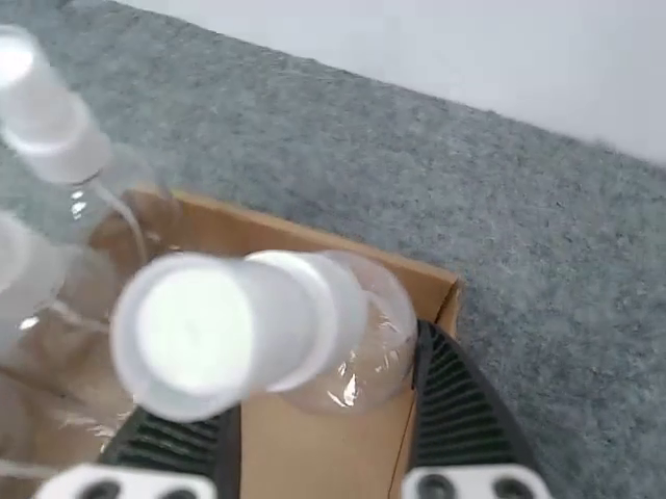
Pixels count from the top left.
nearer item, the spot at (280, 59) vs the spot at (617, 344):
spot at (617, 344)
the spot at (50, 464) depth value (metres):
0.203
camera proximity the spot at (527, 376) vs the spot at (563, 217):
spot at (527, 376)
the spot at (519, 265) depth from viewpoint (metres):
0.261
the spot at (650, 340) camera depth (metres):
0.240
